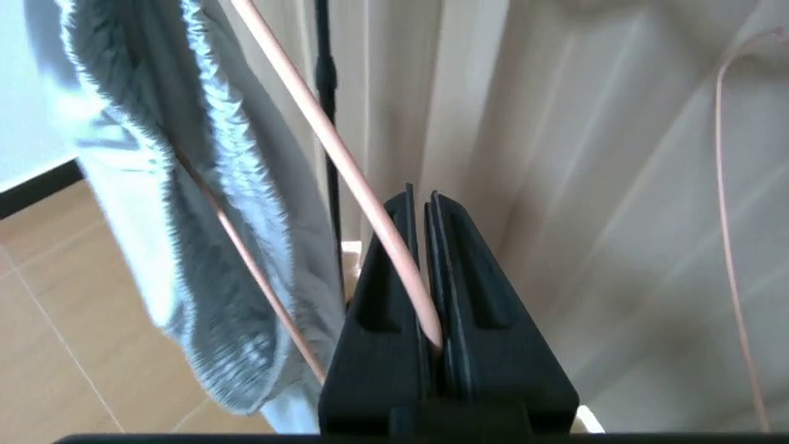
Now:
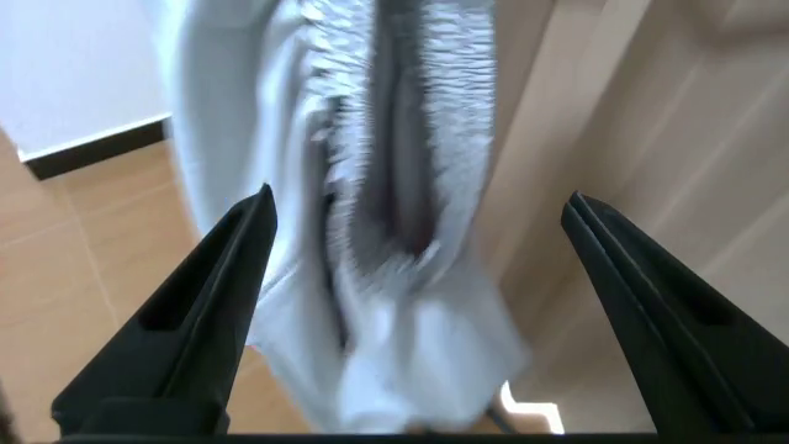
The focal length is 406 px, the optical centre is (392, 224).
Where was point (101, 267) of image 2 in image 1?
[51, 314]
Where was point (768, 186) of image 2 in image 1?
[647, 137]
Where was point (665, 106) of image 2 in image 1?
[551, 77]
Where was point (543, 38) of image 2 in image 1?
[434, 28]
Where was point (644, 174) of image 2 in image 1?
[547, 141]
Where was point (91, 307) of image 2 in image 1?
[48, 358]
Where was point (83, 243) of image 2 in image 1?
[26, 294]
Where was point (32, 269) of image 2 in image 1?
out of view
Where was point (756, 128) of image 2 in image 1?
[627, 88]
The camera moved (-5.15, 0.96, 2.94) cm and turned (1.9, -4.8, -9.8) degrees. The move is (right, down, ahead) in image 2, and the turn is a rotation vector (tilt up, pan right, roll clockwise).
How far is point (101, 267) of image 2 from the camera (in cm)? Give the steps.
Same point in image 1: (51, 314)
Lens distortion: small
Corrected for the turn = (51, 314) rotated by (-1.9, 4.8, 9.8) degrees = (93, 269)
Parallax in x = 93 - 101 = -8 px, too small to triangulate
Depth ≈ 150.3 cm
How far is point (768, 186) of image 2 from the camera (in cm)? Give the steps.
Same point in image 1: (647, 137)
Lens distortion: small
Corrected for the turn = (647, 137) rotated by (-1.9, 4.8, 9.8) degrees = (706, 196)
Parallax in x = 706 - 768 = -62 px
Pixels from centre = 706 - 392 = 314 px
Depth = (focal length · move right - pixels from centre · move ahead) / parallax = (406 · (-5.15) - 314 · 2.94) / (-62) = (-2090.9 - 923.16) / (-62) = -3014.06 / (-62) = 48.6 cm
